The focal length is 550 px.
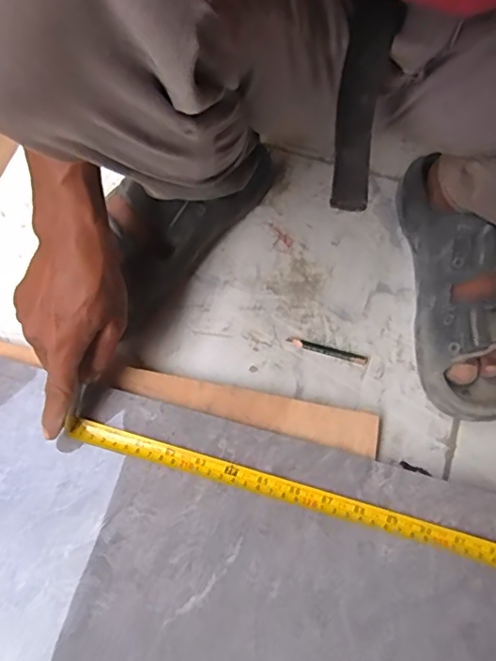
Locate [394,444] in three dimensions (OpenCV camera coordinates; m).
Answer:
(0.124, 0.099, 0.473)

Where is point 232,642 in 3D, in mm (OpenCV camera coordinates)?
(-11, 222, 375)

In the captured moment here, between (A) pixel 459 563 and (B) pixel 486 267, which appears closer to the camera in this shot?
(A) pixel 459 563

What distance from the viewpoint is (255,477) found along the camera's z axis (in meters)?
0.42

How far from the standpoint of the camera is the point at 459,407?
450 millimetres

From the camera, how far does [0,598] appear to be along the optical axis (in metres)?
0.38

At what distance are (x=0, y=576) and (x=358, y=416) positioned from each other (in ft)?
1.01

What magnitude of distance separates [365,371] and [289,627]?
224 millimetres

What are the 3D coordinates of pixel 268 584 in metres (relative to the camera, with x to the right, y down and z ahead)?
(0.015, 0.187, 0.393)

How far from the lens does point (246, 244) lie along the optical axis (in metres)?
0.55

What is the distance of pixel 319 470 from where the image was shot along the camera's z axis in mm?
432

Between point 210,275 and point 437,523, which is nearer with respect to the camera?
point 437,523

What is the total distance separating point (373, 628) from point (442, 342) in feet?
0.76

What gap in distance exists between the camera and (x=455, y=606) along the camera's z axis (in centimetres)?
39.5

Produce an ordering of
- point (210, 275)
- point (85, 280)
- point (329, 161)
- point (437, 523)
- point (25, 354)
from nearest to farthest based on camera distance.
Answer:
point (85, 280) → point (437, 523) → point (25, 354) → point (210, 275) → point (329, 161)

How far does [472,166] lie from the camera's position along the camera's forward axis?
45.6 cm

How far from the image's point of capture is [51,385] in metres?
0.39

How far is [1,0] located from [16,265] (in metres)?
0.42

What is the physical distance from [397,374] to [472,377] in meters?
0.06

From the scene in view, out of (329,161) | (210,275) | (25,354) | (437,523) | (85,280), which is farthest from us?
(329,161)

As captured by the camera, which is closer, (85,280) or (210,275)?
(85,280)

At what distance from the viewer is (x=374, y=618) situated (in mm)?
387

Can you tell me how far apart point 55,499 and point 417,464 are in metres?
0.30
